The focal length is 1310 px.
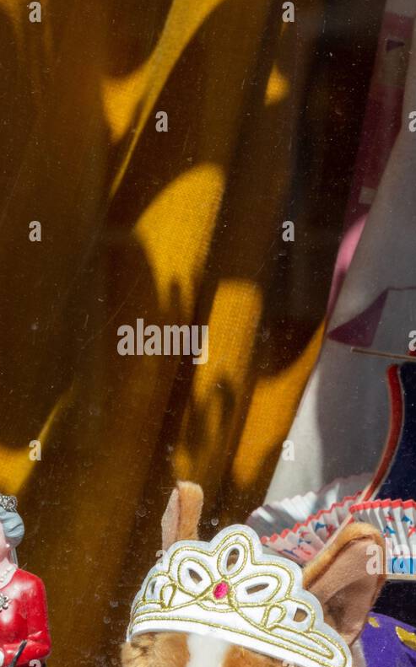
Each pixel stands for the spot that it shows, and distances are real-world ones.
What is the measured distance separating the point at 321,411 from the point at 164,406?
374 millimetres

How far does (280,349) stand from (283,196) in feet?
1.19

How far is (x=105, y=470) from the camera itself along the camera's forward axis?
3.06m

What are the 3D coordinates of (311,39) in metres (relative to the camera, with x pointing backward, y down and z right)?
(-3.11, -0.69, 0.24)

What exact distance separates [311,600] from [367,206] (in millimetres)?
939

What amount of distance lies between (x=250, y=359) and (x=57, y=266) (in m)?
0.50

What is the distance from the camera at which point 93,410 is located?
3.06 meters

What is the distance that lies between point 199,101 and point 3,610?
1.28 meters

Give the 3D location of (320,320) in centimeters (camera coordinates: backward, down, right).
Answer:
(-312, -3, 27)

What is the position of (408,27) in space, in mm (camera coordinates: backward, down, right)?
(-3129, -722, 473)

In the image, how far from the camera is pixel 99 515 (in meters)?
3.06

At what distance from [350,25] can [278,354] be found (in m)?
0.79

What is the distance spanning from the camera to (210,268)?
3.10 m

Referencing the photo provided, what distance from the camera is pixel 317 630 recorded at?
302cm

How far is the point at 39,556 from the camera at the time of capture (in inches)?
120

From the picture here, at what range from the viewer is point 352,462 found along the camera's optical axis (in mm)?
3106

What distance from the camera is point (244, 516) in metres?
3.08

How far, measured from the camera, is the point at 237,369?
309cm
